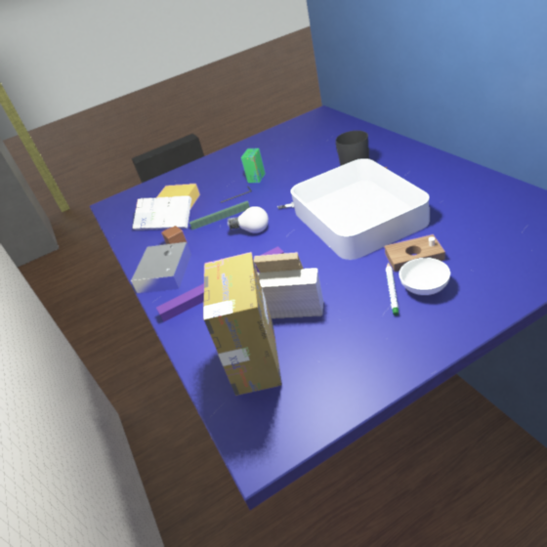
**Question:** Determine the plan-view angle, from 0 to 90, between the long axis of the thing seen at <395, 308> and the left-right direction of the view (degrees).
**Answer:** 85 deg

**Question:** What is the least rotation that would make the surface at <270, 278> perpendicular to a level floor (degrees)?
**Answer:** 90 deg

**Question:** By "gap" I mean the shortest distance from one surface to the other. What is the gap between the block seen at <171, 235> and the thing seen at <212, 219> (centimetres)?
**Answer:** 3 cm

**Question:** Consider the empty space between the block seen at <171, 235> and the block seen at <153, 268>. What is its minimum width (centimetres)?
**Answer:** 2 cm

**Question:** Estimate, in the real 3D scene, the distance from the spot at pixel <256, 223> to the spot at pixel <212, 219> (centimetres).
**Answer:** 15 cm

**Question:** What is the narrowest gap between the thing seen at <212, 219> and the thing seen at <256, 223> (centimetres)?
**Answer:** 7 cm

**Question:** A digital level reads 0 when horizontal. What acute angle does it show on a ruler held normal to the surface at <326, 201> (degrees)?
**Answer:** 89 deg

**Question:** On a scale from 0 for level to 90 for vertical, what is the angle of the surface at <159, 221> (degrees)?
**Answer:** 34 deg

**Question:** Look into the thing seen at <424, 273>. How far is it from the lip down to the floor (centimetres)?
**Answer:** 3 cm

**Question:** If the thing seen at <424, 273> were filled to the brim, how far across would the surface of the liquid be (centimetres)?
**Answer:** 8 cm

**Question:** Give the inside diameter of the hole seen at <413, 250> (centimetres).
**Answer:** 3 cm

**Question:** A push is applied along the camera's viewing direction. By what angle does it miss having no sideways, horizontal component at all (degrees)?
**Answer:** 52 deg

